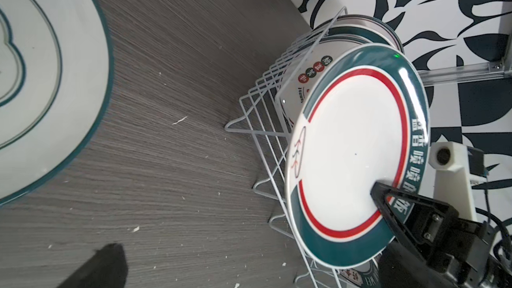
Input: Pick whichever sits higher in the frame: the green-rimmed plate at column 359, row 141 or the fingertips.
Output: The green-rimmed plate at column 359, row 141 is higher in the frame.
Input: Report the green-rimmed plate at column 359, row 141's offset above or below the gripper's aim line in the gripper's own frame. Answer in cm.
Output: Shift 6.2 centimetres down.
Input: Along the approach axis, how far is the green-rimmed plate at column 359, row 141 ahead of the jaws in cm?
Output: Around 16.8 centimetres forward.
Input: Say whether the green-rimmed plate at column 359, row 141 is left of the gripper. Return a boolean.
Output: false
